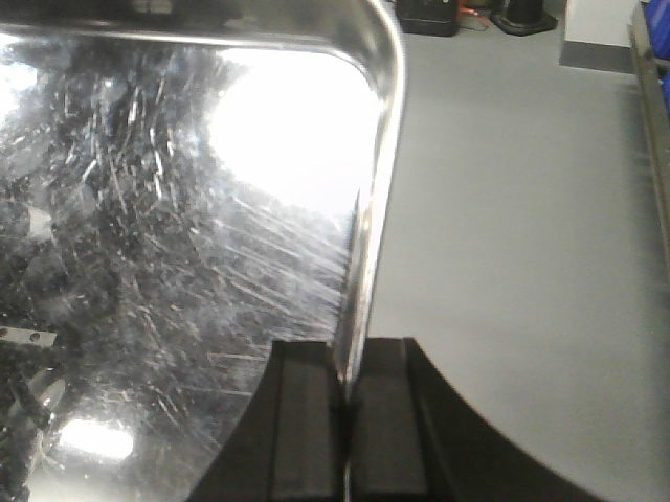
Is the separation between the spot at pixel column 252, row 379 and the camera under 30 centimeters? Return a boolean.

true

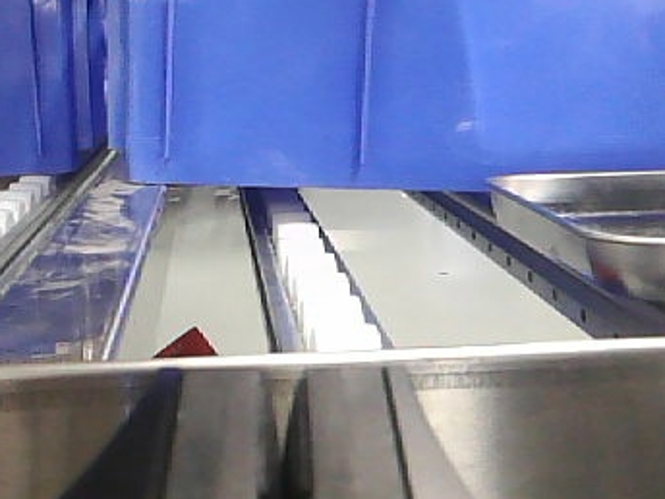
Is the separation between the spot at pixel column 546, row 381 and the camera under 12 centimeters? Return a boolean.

false

